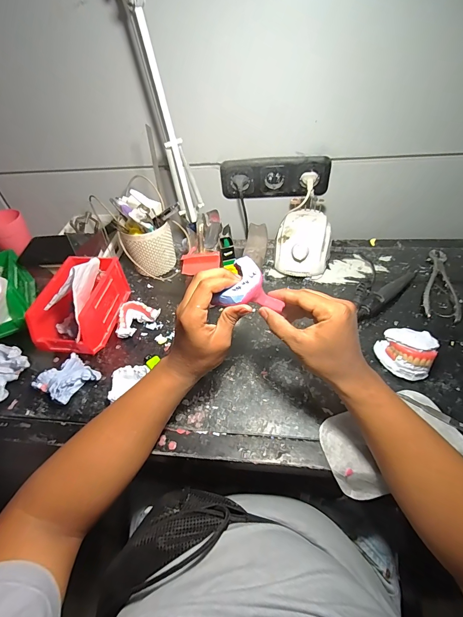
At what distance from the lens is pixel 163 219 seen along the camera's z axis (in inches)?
22.59

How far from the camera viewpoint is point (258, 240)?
2.279 ft

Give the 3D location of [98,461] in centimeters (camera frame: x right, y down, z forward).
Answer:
(-15.3, 17.7, 35.9)

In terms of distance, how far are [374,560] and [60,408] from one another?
0.498m

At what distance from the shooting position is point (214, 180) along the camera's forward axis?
0.680 m

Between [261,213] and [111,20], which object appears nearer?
[111,20]

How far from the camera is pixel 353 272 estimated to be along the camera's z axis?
24.47 inches

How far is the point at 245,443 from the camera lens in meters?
0.414

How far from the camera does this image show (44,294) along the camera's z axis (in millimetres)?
505

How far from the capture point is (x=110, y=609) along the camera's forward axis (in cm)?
33.9

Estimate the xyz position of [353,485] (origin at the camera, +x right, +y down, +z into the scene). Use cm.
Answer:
(15.4, 22.4, 39.2)

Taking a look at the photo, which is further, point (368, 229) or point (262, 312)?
point (368, 229)

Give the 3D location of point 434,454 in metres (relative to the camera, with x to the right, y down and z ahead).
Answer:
(0.207, 0.148, 0.316)

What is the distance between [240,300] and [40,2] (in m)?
0.667

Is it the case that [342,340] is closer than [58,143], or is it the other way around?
[342,340]

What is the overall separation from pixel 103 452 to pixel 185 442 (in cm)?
10.5

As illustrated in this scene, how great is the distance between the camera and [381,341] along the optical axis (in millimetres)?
476

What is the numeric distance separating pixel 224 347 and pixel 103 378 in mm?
233

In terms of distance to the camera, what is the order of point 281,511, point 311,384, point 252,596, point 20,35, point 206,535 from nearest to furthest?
point 252,596 < point 206,535 < point 281,511 < point 311,384 < point 20,35

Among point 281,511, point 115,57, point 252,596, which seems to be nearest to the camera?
point 252,596

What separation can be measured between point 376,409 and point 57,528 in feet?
1.205

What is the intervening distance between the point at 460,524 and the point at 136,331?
1.611 ft

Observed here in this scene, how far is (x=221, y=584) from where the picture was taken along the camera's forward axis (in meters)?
0.307
